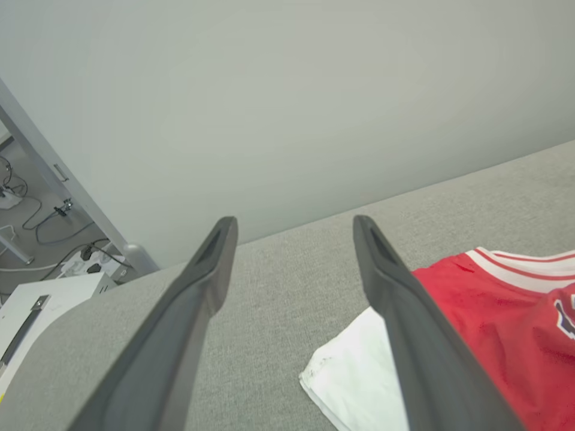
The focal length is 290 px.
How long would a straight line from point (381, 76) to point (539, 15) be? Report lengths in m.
0.275 m
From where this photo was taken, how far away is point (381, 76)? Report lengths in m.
0.472 m
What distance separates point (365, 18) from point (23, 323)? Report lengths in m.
0.886 m
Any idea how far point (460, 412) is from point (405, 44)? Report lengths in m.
0.520 m
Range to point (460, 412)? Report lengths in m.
0.050 m
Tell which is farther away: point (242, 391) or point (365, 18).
Point (365, 18)
